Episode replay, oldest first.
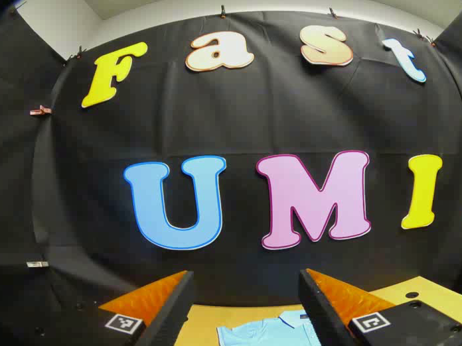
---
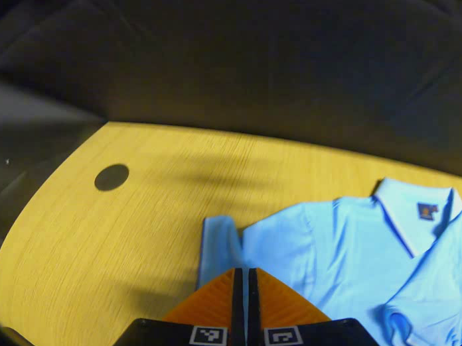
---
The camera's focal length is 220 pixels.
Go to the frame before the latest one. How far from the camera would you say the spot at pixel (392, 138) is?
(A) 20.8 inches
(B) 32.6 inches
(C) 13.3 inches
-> (A) 20.8 inches
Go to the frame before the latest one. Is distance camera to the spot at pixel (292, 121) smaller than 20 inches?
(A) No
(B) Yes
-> (A) No
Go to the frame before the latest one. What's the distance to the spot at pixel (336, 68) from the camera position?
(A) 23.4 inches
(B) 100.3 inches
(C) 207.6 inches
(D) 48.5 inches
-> (A) 23.4 inches
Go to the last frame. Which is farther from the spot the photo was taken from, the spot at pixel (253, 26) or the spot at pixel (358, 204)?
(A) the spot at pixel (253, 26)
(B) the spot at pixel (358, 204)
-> (B) the spot at pixel (358, 204)
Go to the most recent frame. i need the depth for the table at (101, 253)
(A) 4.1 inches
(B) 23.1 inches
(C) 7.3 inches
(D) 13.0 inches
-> (C) 7.3 inches
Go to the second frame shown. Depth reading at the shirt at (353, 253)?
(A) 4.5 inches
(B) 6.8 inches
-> (B) 6.8 inches
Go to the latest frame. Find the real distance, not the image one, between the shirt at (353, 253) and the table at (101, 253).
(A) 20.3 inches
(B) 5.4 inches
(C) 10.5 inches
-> (C) 10.5 inches
